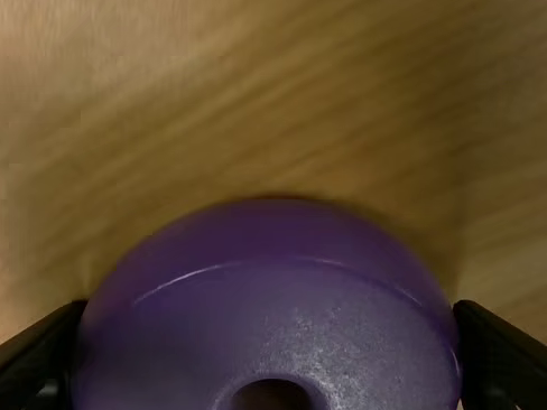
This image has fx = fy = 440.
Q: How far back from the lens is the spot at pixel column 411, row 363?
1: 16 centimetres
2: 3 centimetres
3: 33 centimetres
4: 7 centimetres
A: 4
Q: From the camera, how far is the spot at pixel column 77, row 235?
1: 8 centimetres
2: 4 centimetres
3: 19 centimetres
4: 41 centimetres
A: 1
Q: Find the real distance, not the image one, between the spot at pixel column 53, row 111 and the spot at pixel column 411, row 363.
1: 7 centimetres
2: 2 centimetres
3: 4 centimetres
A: 1
